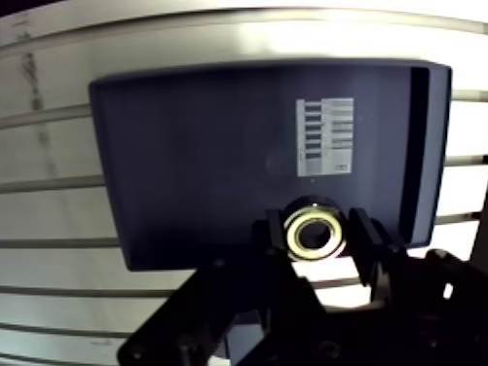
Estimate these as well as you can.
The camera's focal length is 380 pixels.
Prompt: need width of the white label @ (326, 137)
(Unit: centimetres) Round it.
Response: 4 centimetres

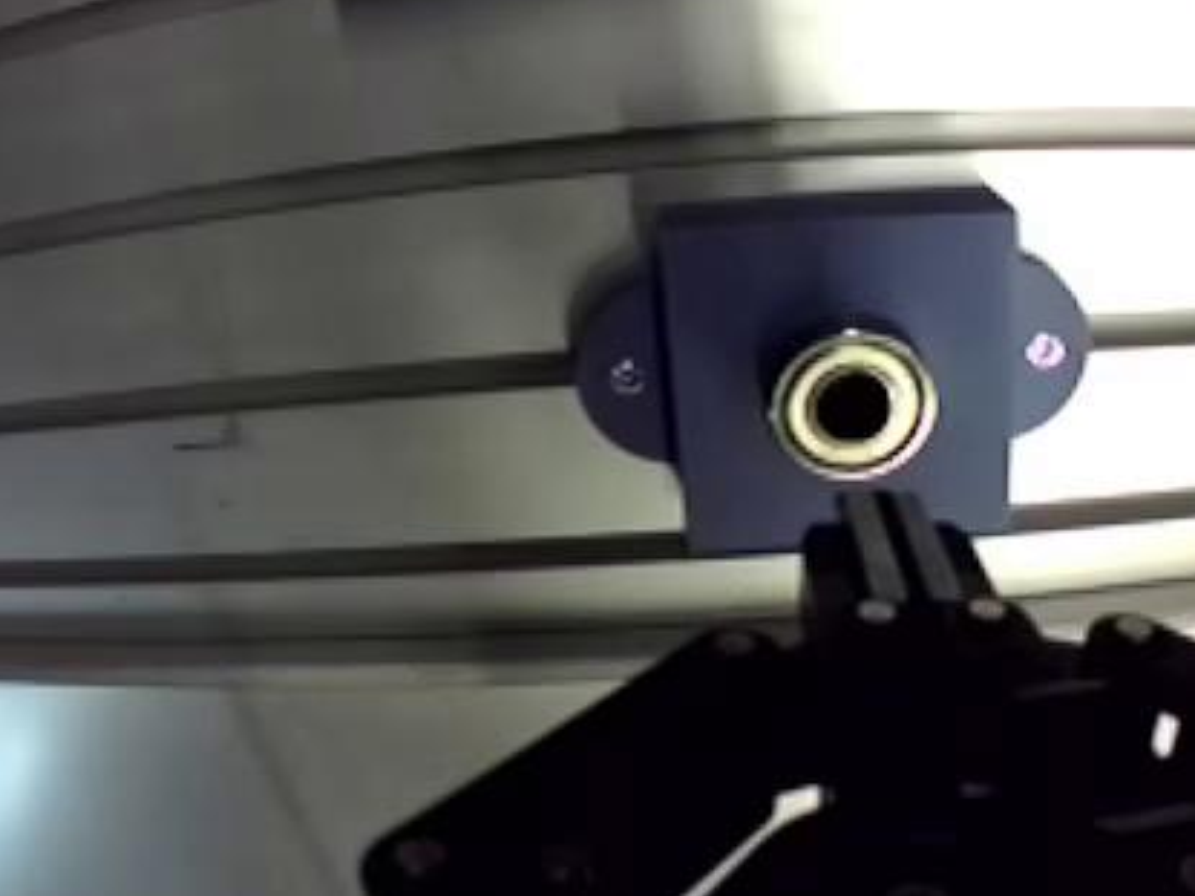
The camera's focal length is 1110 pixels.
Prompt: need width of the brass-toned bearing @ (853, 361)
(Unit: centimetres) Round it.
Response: 3 centimetres

